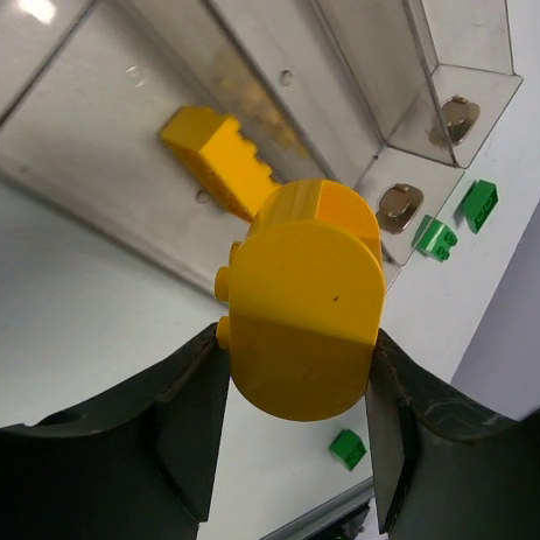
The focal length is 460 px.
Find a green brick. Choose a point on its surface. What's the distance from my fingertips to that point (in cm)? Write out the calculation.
Where the fingertips would meet: at (296, 336), depth ≈ 14.9 cm
Green brick: at (434, 238), depth ≈ 44.5 cm
Forward = object depth - fingertip depth = 44.5 - 14.9 = 29.6 cm
Right of the fingertips ≈ 12.3 cm
Down from the fingertips ≈ -6.1 cm
Straight-line distance = sqrt(forward^2 + right^2 + down^2) = sqrt(29.6^2 + 12.3^2 + (-6.1)^2) = 32.6 cm
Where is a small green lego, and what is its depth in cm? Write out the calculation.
Pixel: (346, 448)
Opposite edges: (339, 458), (359, 438)
Apparent size = sqrt((359 - 339)^2 + (458 - 438)^2) = 28 px
Actual size ≈ 3.2 cm
Depth = focal length * actual size / apparent size = 460 * 3.2 / 28 = 52.6 cm
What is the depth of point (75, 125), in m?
0.18
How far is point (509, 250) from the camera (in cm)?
69.6
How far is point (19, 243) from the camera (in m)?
0.19
